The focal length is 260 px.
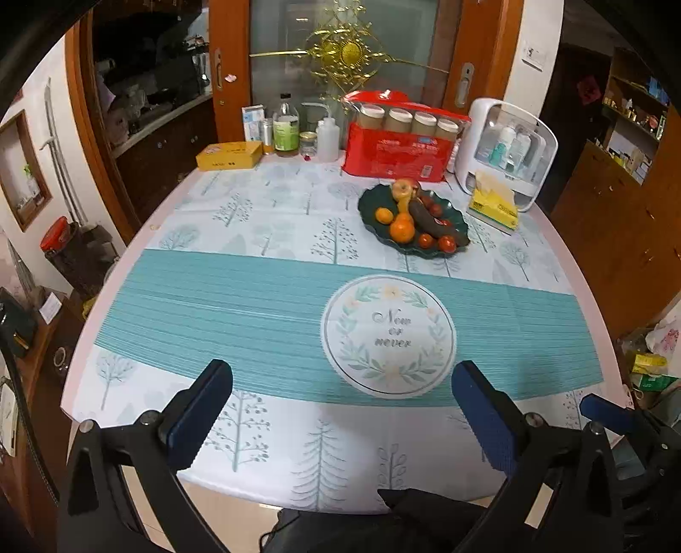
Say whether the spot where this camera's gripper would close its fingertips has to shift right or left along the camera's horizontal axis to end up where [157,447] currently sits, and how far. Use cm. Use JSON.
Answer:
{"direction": "left", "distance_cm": 5.4}

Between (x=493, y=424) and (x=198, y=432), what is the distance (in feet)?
0.34

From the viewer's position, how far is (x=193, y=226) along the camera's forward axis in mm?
484

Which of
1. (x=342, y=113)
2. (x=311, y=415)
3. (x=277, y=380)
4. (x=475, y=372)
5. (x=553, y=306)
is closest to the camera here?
(x=475, y=372)

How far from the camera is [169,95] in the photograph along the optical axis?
1.22 m

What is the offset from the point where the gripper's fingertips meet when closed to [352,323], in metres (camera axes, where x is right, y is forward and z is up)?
(0.020, 0.244, -0.015)

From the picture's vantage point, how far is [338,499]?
0.743ft

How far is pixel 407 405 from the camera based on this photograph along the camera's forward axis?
304 millimetres

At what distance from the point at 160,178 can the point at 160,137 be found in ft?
0.92

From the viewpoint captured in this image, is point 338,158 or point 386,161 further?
point 338,158

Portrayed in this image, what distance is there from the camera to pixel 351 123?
52.6cm

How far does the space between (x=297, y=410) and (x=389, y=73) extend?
0.86 meters

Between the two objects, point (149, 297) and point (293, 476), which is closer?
point (293, 476)

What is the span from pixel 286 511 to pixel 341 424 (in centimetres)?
13.2

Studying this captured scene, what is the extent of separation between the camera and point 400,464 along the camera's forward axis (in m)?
0.26

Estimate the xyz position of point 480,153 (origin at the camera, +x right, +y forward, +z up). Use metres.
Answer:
(0.373, 0.550, 0.355)

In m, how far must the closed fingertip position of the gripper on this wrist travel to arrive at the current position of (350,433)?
0.20

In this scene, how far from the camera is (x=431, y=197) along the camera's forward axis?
1.884 feet

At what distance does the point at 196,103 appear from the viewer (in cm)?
141.8

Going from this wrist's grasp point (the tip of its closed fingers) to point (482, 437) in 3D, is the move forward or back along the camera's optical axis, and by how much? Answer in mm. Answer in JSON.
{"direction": "back", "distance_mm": 55}

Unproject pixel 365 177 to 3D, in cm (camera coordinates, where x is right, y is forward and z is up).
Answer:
(7.1, 64.4, 29.3)

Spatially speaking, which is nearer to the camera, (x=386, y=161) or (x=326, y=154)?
(x=386, y=161)

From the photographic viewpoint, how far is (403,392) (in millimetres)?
315

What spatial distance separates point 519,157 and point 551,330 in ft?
1.62

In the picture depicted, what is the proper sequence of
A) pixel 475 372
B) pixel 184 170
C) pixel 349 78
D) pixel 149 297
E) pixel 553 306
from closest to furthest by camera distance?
pixel 475 372
pixel 149 297
pixel 553 306
pixel 349 78
pixel 184 170

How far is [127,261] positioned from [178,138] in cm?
151.1

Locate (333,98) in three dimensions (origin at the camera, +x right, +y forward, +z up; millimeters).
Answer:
(-18, 650, 586)
